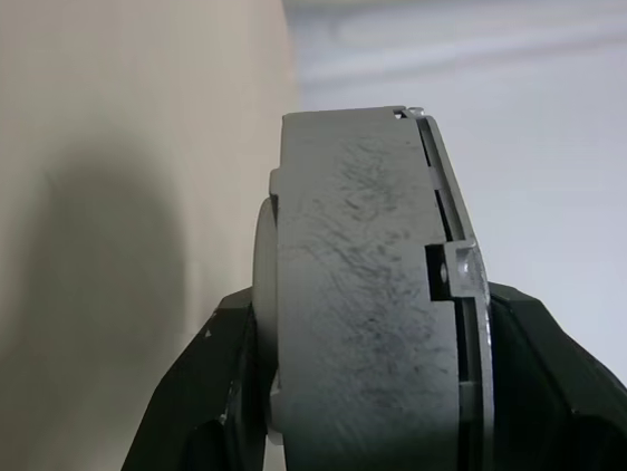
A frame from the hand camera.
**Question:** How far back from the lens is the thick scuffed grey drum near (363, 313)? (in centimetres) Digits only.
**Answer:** 7.0

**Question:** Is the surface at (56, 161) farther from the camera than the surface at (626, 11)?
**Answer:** no

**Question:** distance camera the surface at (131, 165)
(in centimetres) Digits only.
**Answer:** 15.2

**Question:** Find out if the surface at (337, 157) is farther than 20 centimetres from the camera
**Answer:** no

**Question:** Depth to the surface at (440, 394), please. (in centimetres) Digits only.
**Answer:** 6.7

